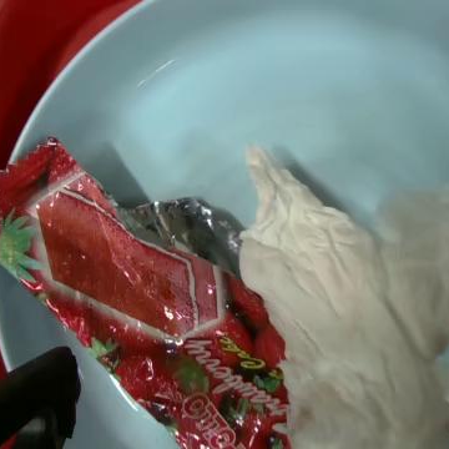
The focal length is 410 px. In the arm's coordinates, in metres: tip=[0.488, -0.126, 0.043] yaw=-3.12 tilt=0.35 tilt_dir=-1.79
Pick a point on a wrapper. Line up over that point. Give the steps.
Wrapper: at (164, 316)
Going straight down, the gripper lands at: (264, 324)
Gap right in the image ≈ -0.029 m
Gap up in the image ≈ 0.004 m
Image right, in the arm's axes = (cos(yaw), sin(yaw)) = (cos(-3.12), sin(-3.12)) = (-1.000, -0.022)
Image up, in the arm's axes = (-sin(yaw), cos(yaw)) = (0.022, -1.000)
Move = gap right × image right + gap up × image up = -0.029 × (-1.000, -0.022) + 0.004 × (0.022, -1.000) = (0.029, -0.003) m
Target = tip + move = (0.488, -0.126) + (0.029, -0.003) = (0.517, -0.129) m
Distance to move = √(0.029² + (-0.003)²) = 0.029 m
Lined up already (within 0.02 m)? 0.029 ≥ 0.02, so no
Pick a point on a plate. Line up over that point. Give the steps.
Plate: at (393, 94)
Going straight down, the gripper lands at: (264, 324)
Gap right in the image ≈ 0.041 m
Gap up in the image ≈ 0.071 m
Image right, in the arm's axes = (cos(yaw), sin(yaw)) = (cos(-3.12), sin(-3.12)) = (-1.000, -0.022)
Image up, in the arm's axes = (-sin(yaw), cos(yaw)) = (0.022, -1.000)
Move = gap right × image right + gap up × image up = 0.041 × (-1.000, -0.022) + 0.071 × (0.022, -1.000) = (-0.039, -0.072) m
Target = tip + move = (0.488, -0.126) + (-0.039, -0.072) = (0.449, -0.198) m
Distance to move = √((-0.039)² + (-0.072)²) = 0.082 m
Lined up already (within 0.02 m)? 0.082 ≥ 0.02, so no
